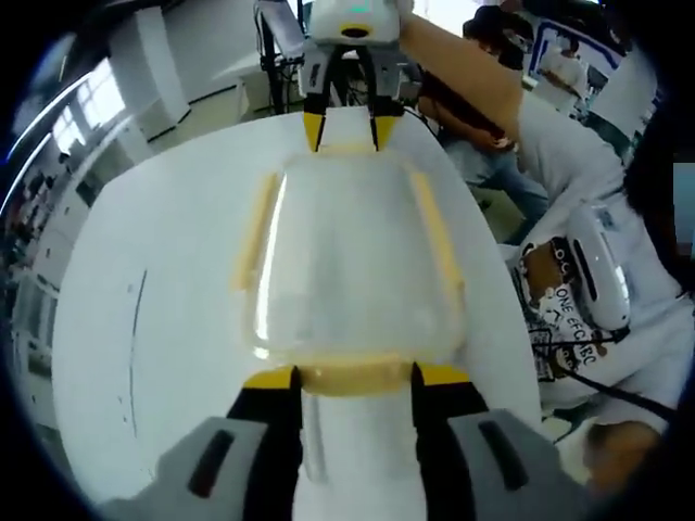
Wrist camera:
**How far does the storage box at [350, 261] lie from the point of view of this shot in millimetres? Roughly is fine.**
The image puts the storage box at [350, 261] at a depth of 227 millimetres.

**Checking: how far is the point at [367, 386] from my camera right now in millimetres? Roughly is fine.**
The image puts the point at [367, 386] at a depth of 112 millimetres.

**what depth is the point at [498, 296] at
Answer in millimetres. Roughly is fine.**
Along the camera's viewing axis, the point at [498, 296] is 253 millimetres out.

**Depth of the point at [377, 141] from the viewer in millimetres? Roughly is fine.**
The depth of the point at [377, 141] is 224 millimetres.

**how far apart the point at [258, 370] and the storage box at [350, 261]
Answer in millimetres. Roughly is fine.**
The distance separating the point at [258, 370] and the storage box at [350, 261] is roughly 158 millimetres.

**Can you tell how far the point at [412, 445] is from the camera in millimetres? Roughly is fine.**
From the look of it, the point at [412, 445] is 173 millimetres from the camera.

**How far is the point at [412, 445] located from the point at [319, 444] in millimetres? Roughly is fine.**
The point at [412, 445] and the point at [319, 444] are 95 millimetres apart.

**distance from camera to the point at [205, 125] in millimetres? Roughly is fine.**
The estimated depth of the point at [205, 125] from the camera is 2058 millimetres.

